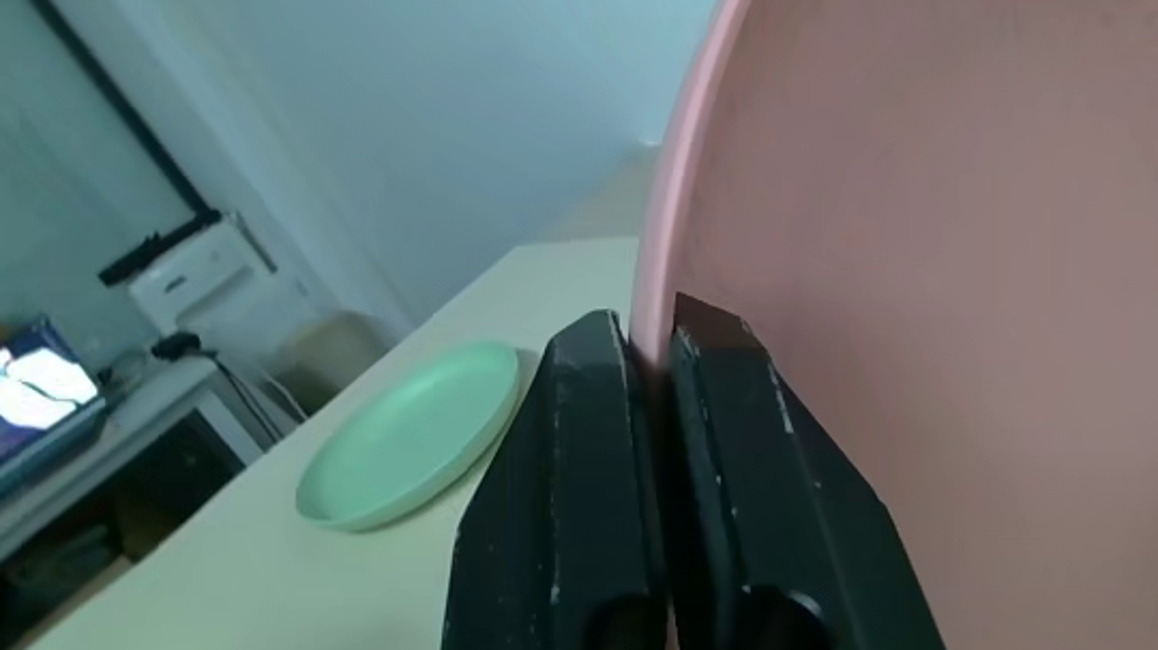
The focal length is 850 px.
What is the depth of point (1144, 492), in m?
0.150
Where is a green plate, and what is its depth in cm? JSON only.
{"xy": [429, 427], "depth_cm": 66.3}
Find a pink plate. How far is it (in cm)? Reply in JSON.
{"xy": [959, 159], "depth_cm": 13.3}
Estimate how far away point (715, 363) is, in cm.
7.6
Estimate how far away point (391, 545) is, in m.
0.540
